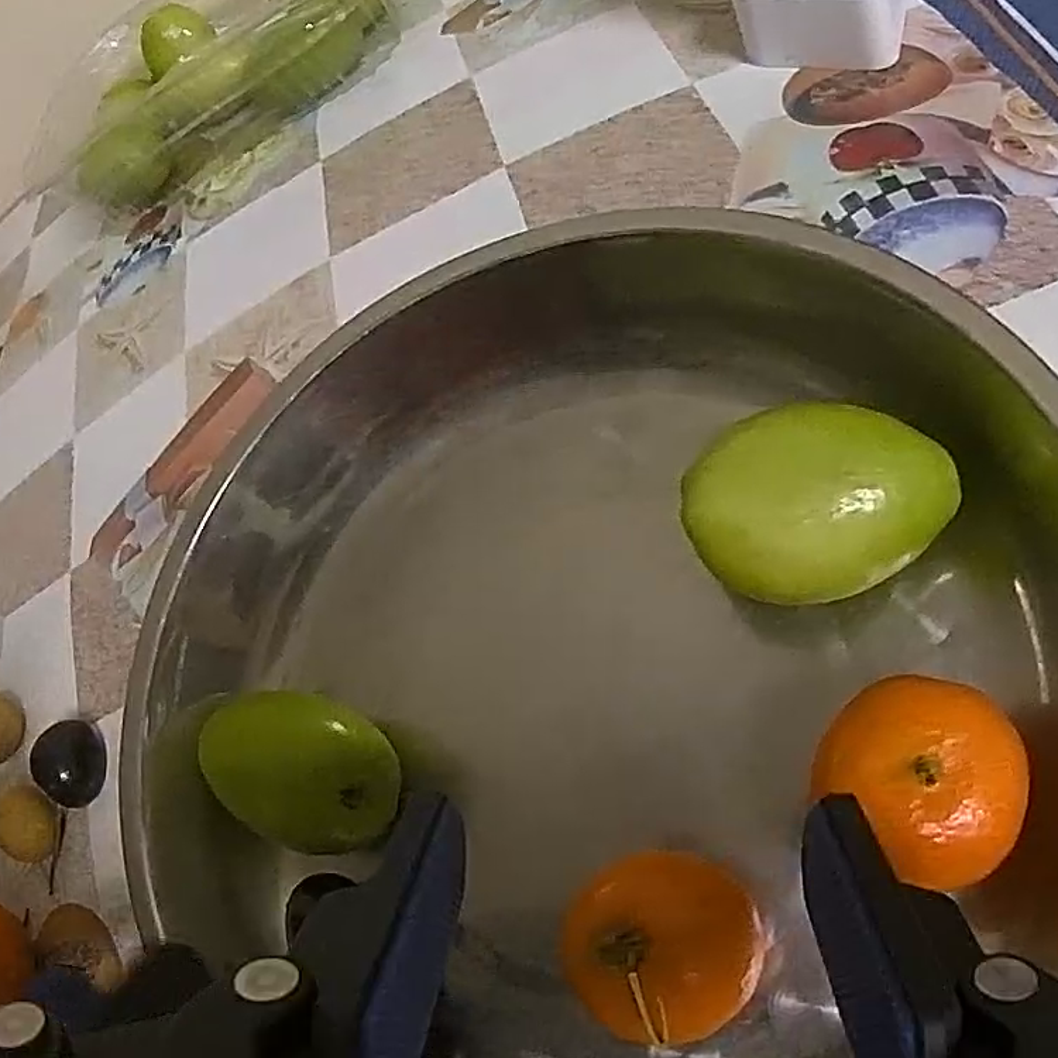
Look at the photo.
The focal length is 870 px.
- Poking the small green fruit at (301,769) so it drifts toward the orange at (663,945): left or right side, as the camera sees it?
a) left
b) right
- a
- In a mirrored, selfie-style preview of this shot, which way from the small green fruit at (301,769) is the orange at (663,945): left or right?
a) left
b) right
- a
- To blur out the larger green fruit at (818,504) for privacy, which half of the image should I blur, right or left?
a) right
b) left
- a
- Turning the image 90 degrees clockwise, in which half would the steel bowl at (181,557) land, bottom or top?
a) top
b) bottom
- a
